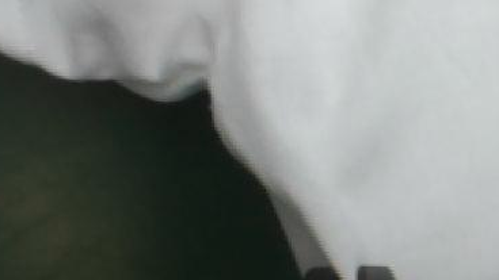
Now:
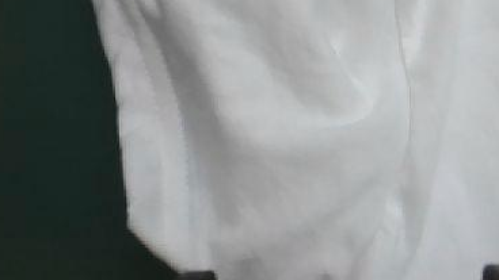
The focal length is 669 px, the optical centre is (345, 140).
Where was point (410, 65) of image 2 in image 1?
out of view
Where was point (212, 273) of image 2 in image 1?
on the gripper
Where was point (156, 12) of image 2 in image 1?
out of view
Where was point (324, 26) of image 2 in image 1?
out of view
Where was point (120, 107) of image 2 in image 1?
out of view
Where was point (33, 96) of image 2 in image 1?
out of view
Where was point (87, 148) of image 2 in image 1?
out of view
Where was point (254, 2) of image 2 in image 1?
out of view
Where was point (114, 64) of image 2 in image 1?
out of view
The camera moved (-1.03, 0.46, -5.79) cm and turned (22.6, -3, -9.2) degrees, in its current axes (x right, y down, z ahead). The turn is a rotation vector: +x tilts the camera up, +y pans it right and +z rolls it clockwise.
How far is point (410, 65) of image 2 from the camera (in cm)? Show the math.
Same point in image 1: out of view, so can't triangulate
Depth ≈ 22.6 cm
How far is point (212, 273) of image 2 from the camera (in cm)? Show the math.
Same point in image 1: it moves with the camera, so can't triangulate
Depth ≈ 11.6 cm
